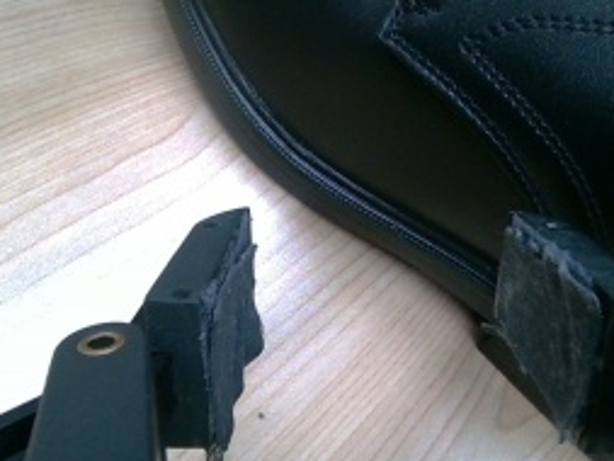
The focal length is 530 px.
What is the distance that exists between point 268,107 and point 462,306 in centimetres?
8.3

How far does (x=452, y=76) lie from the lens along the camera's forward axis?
11.4 centimetres

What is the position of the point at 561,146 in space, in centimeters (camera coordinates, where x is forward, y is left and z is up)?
(10.4, -5.1, 1.7)

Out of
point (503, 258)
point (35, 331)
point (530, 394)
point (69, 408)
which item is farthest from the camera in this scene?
point (530, 394)

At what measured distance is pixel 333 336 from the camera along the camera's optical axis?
0.15 metres

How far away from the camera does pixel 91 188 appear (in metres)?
0.15

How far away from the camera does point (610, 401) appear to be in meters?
0.07

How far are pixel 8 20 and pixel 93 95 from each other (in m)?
0.04

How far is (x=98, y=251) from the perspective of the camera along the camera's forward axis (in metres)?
0.14

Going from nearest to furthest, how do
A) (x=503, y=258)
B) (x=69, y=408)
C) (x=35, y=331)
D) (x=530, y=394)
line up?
(x=69, y=408)
(x=503, y=258)
(x=35, y=331)
(x=530, y=394)

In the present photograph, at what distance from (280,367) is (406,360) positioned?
37mm

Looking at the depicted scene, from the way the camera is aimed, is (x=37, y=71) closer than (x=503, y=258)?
No

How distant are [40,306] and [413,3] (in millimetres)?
114

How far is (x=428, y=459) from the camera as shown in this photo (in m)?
0.14

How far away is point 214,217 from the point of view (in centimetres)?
10.1

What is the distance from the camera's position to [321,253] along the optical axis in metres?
0.16

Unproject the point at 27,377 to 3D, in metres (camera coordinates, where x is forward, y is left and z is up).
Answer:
(0.125, 0.065, -0.035)

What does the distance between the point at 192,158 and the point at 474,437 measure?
114 millimetres

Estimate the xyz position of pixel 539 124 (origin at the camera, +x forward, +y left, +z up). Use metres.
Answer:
(0.105, -0.047, 0.021)

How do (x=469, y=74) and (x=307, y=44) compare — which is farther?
(x=307, y=44)

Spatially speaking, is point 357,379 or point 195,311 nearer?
point 195,311

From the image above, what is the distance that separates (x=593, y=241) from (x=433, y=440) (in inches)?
3.11

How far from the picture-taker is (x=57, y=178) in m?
0.15
